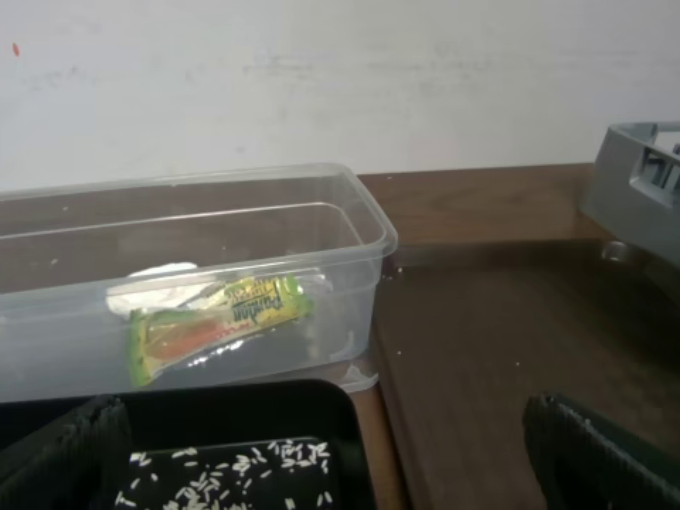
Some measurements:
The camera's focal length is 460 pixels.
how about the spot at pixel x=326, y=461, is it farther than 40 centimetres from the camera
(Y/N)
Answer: N.
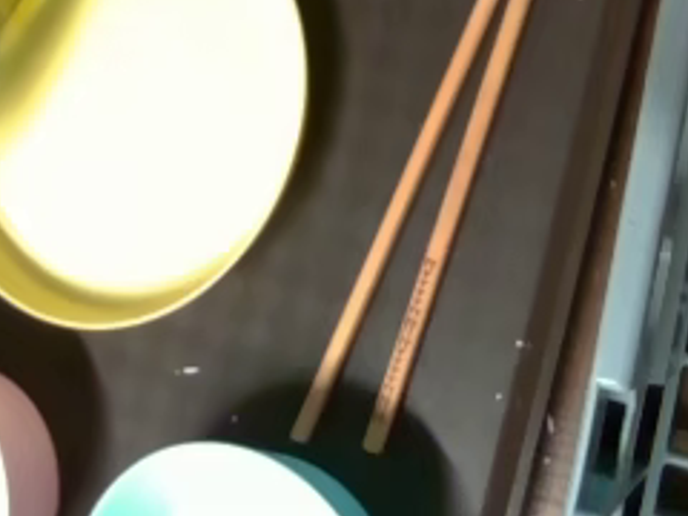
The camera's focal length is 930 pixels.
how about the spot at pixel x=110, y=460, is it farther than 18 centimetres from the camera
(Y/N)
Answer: Y.
